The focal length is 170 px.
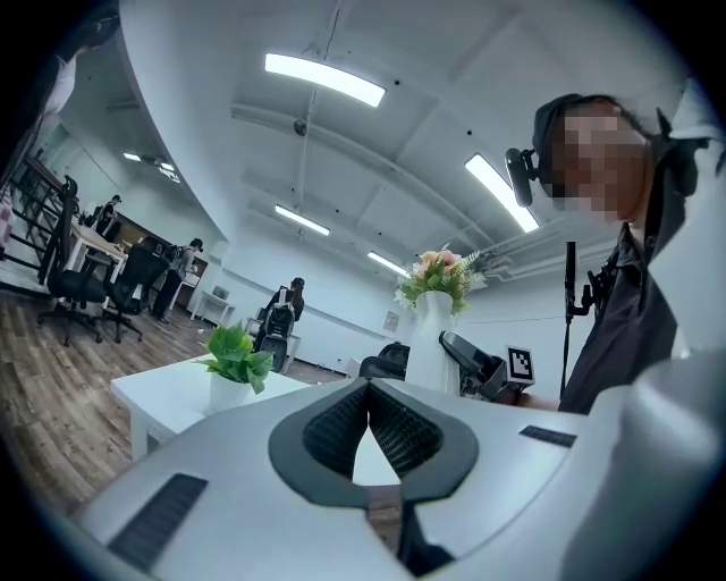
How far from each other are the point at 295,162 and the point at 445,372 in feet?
12.079

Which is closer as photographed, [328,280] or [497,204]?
[497,204]

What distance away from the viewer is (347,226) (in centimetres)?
371.9

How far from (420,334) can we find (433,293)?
0.282ft

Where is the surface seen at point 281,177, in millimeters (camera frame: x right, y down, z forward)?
(-1734, -2377, 2993)

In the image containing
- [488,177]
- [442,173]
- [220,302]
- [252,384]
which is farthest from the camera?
[220,302]

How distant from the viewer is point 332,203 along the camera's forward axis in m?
3.406

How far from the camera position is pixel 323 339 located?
4.185m

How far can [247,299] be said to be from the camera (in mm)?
3647

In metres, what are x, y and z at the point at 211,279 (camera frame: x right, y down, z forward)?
(-3.675, -0.276, 3.302)

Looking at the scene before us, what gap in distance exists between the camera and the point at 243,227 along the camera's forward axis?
12.407 ft

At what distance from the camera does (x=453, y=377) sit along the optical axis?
0.237m

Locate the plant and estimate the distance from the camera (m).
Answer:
[238,356], 0.290 m

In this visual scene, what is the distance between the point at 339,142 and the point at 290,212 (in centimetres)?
158.5

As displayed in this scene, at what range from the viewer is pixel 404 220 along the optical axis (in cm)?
320.0

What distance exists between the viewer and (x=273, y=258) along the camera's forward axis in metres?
3.978

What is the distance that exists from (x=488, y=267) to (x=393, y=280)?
2.656m

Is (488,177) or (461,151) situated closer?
(488,177)
